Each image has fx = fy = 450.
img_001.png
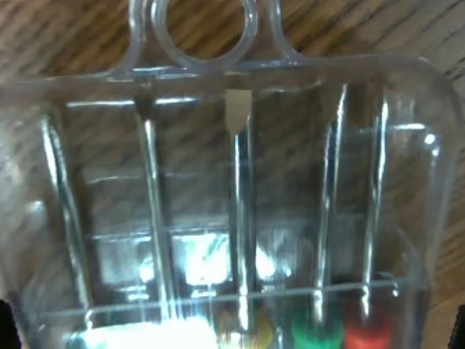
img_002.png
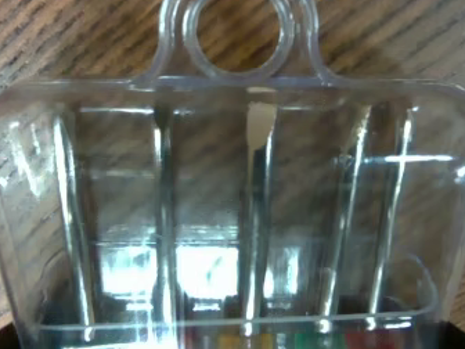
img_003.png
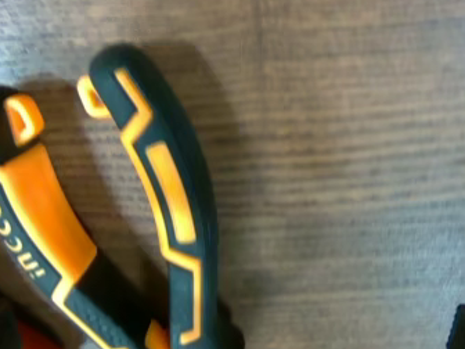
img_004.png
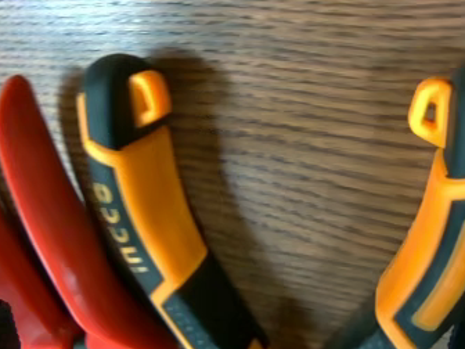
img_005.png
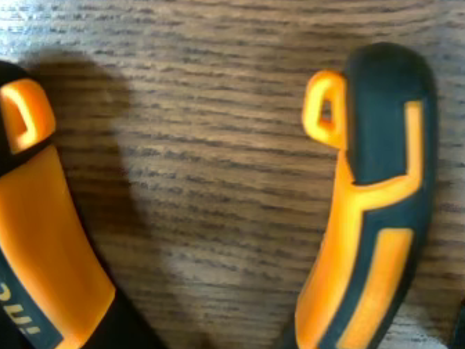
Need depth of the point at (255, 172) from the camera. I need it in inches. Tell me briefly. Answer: I'd say 3.5 inches.
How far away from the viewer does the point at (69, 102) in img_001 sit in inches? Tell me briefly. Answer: The depth is 3.1 inches.
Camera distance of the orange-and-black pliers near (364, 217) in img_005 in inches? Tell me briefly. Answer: I'd say 2.6 inches.
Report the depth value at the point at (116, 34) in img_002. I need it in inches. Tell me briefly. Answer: About 2.8 inches from the camera.
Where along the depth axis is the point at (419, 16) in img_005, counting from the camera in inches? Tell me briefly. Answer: The camera is 2.9 inches from the point at (419, 16) in img_005.
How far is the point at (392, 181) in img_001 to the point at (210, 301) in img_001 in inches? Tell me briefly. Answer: 1.8 inches or so.
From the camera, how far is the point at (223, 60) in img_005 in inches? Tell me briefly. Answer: About 3.1 inches from the camera.
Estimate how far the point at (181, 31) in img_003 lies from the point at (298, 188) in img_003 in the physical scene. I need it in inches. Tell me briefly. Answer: I get 2.1 inches.
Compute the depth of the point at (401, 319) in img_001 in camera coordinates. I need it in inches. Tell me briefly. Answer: About 4.1 inches from the camera.
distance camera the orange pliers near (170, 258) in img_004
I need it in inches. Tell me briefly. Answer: It's about 4.0 inches away.
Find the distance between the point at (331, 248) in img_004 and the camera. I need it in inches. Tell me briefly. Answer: 4.3 inches.
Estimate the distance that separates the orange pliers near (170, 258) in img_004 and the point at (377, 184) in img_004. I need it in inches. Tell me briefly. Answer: Best guess: 1.9 inches.
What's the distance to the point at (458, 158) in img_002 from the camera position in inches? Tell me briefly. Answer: Maybe 3.2 inches.
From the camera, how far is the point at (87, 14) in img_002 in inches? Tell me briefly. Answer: Roughly 2.7 inches.
